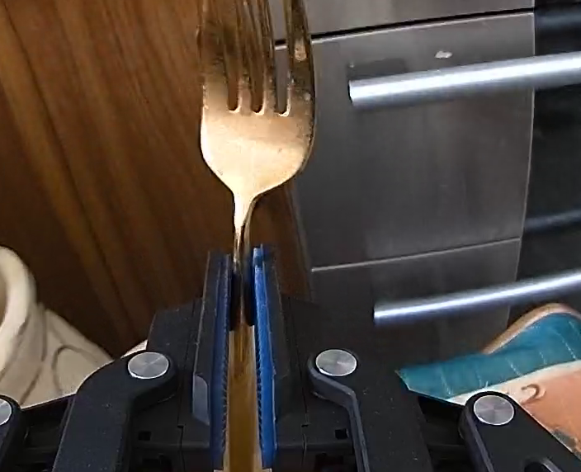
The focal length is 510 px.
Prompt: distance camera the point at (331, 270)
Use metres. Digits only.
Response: 0.469

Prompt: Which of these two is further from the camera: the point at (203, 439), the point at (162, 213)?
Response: point at (162, 213)

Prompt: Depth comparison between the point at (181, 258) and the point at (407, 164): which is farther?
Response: point at (181, 258)

